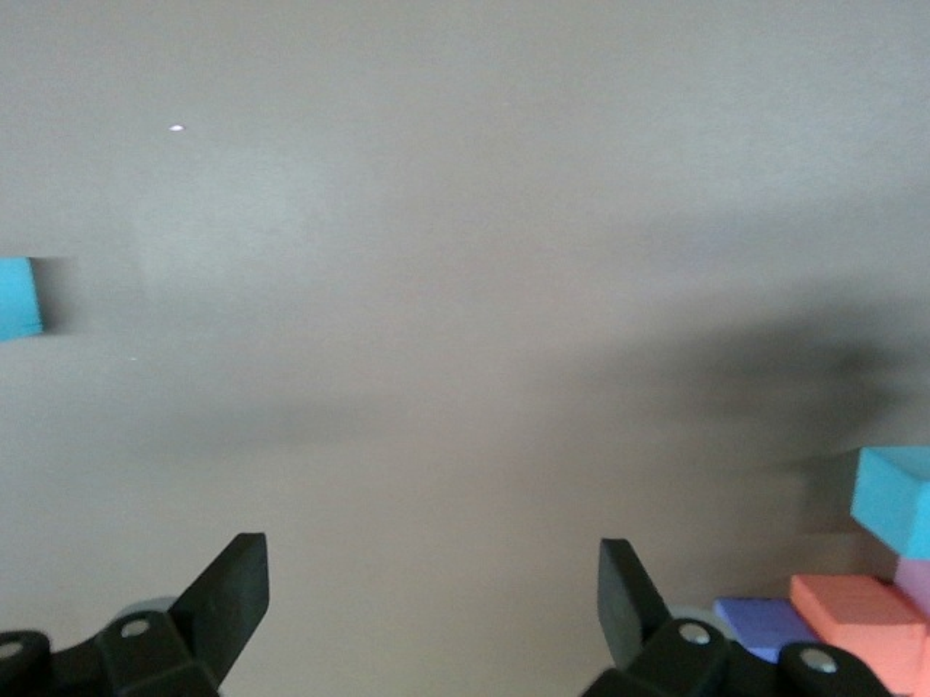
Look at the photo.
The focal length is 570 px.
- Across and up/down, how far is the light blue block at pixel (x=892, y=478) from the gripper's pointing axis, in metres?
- 0.312 m right, 0.047 m down.
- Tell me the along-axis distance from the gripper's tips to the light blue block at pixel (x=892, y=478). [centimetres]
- 23.1 cm.
